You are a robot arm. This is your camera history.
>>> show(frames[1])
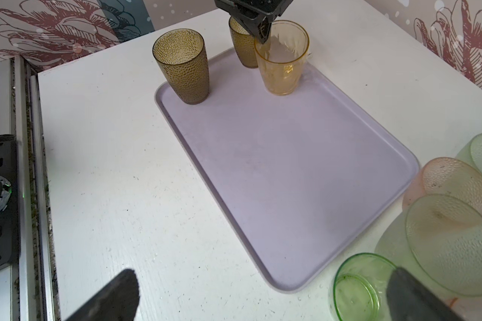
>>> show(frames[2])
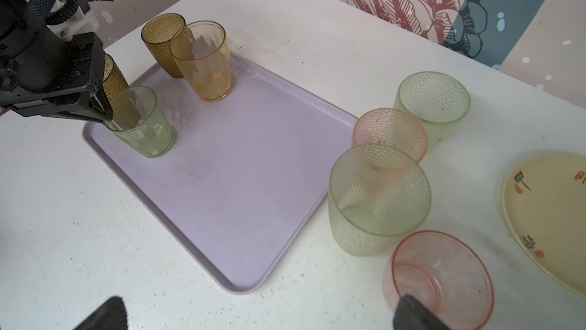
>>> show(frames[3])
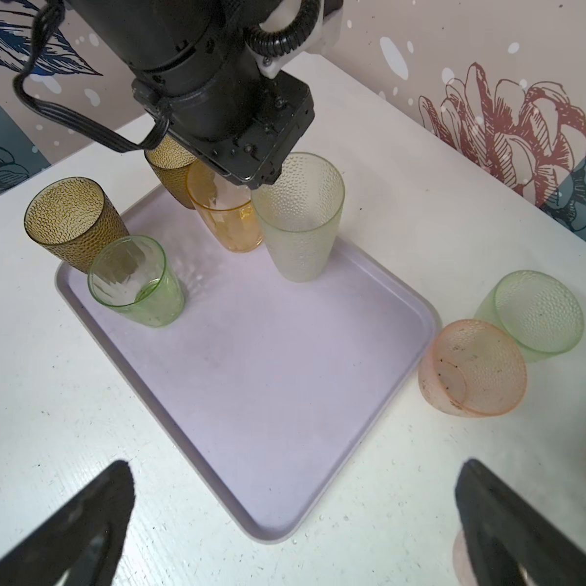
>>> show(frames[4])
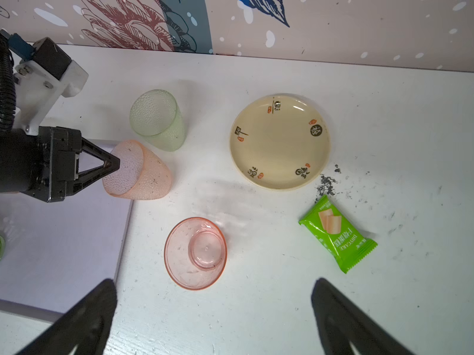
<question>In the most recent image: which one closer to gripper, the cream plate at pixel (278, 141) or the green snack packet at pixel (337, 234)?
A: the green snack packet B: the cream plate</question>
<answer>A: the green snack packet</answer>
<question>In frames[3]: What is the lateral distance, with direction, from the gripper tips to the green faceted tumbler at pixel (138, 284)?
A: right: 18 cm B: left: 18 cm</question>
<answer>B: left: 18 cm</answer>
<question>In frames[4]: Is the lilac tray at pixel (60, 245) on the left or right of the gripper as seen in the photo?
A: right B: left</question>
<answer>B: left</answer>
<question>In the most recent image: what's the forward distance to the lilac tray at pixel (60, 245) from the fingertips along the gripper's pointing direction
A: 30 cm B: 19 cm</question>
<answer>B: 19 cm</answer>
